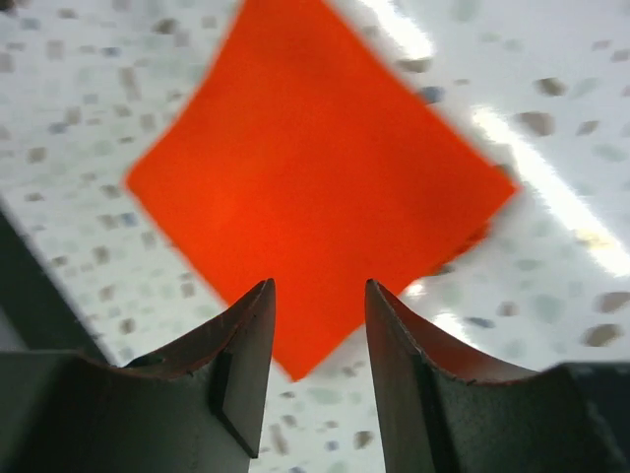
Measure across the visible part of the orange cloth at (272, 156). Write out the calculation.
True span ≈ 21.8 cm
Edge pixels: (200, 87), (406, 284)
Span in the image = √((406 − 200)² + (284 − 87)²) = 285 px
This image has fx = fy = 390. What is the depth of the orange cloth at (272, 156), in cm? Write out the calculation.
Depth = focal length × true span ÷ span in the image = 390 × 21.8 ÷ 285 = 29.8 cm
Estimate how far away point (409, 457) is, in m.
0.074
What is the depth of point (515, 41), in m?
0.225
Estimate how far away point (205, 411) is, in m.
0.061
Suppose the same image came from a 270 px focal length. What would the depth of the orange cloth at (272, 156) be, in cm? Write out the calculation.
Depth = focal length × true span ÷ span in the image = 270 × 21.8 ÷ 285 = 20.7 cm
